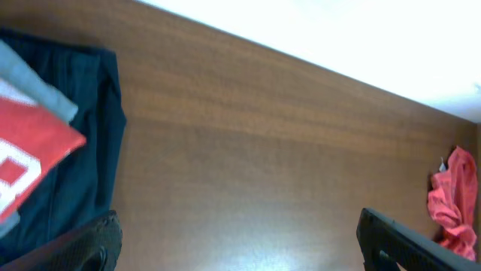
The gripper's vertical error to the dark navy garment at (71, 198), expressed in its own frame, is 0.08 m down.
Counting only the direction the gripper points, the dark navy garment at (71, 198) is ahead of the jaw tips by 0.11 m.
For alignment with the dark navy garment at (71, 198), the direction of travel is left.
